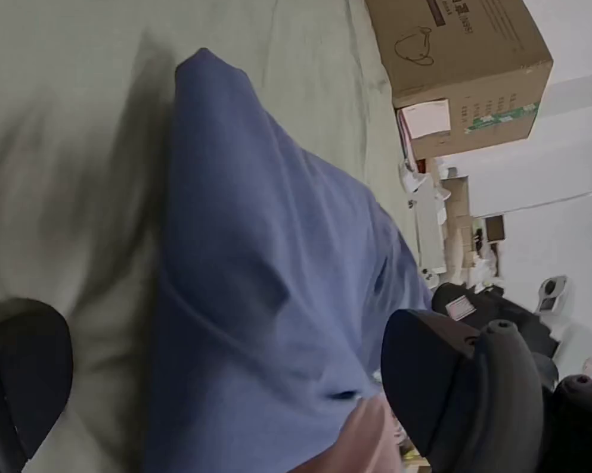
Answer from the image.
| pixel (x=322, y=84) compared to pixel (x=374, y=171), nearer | pixel (x=322, y=84) |
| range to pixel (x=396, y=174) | 0.669 m |
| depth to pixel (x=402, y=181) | 0.746 m |
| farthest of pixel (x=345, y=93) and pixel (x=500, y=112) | pixel (x=500, y=112) |
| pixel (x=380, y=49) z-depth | 0.891 m |
